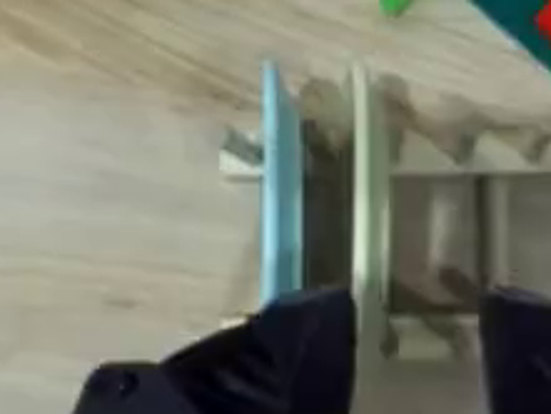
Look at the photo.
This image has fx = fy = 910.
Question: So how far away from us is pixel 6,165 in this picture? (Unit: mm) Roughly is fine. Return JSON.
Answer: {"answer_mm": 368}

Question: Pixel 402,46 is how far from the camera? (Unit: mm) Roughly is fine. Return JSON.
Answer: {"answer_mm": 346}

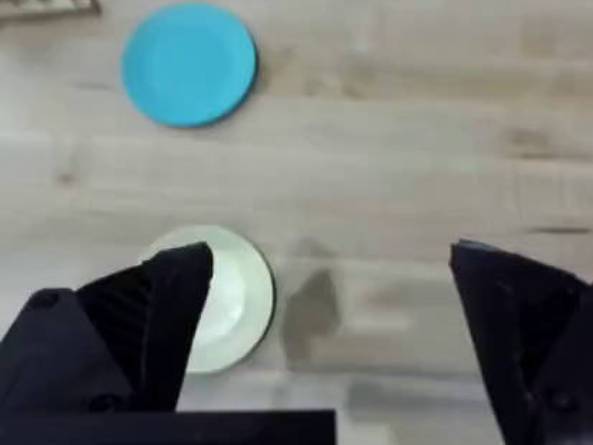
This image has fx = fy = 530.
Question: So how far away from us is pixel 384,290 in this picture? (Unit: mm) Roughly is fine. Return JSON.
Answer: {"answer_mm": 407}

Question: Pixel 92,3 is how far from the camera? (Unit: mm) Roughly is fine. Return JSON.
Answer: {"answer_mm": 462}

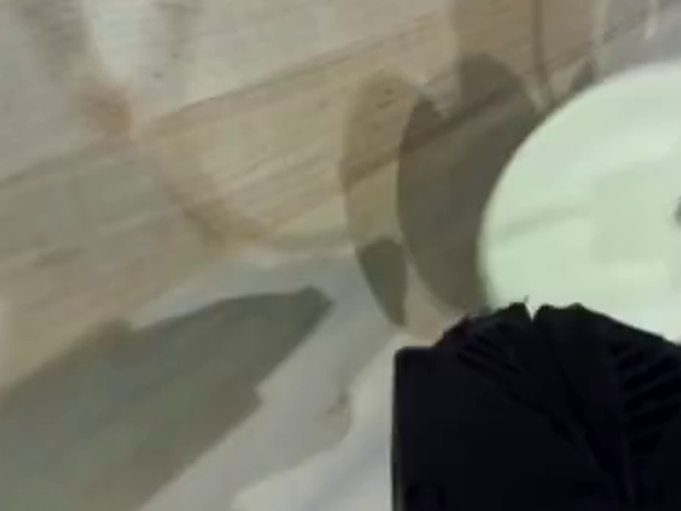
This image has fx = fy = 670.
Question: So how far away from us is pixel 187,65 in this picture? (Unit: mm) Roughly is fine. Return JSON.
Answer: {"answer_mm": 185}

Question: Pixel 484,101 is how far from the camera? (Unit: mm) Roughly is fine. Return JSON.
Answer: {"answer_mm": 274}

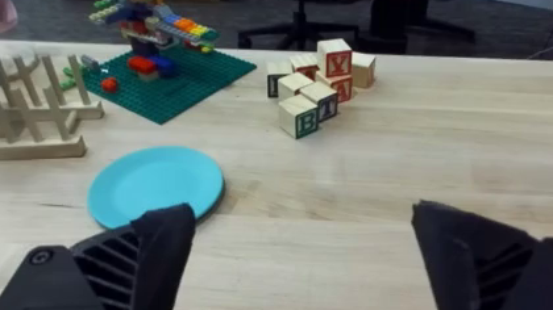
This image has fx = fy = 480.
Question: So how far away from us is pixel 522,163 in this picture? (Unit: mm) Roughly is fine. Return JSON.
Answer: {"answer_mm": 446}

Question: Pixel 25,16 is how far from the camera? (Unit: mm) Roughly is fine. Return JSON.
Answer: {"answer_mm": 2888}

